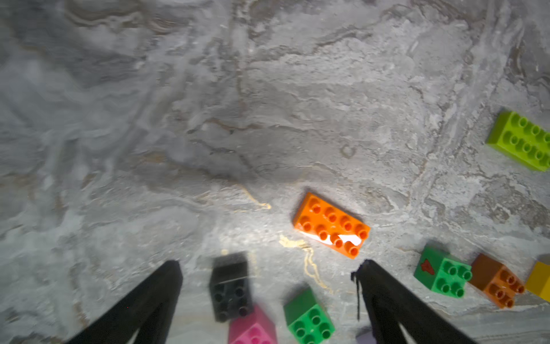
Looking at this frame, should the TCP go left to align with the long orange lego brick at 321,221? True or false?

false

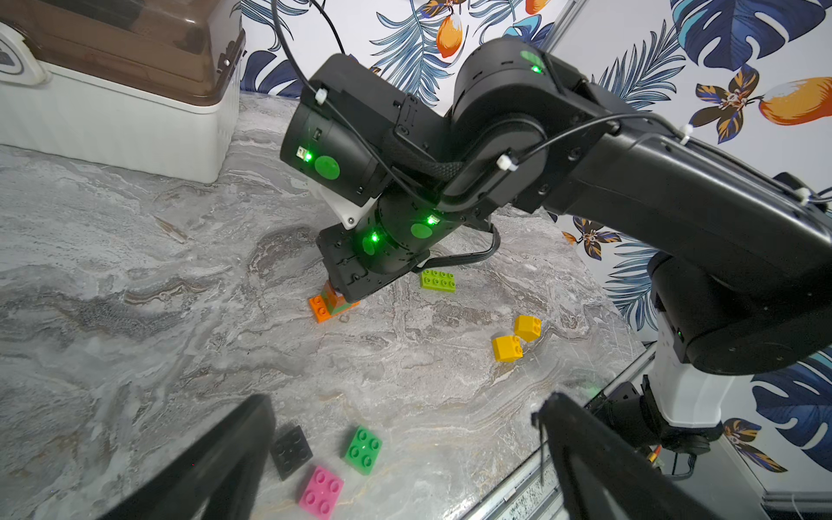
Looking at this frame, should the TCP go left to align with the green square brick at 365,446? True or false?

true

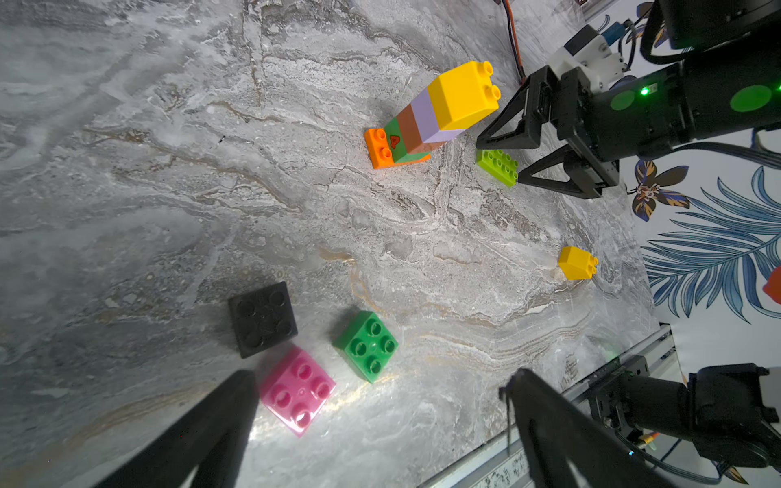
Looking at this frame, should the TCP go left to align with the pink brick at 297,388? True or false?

true

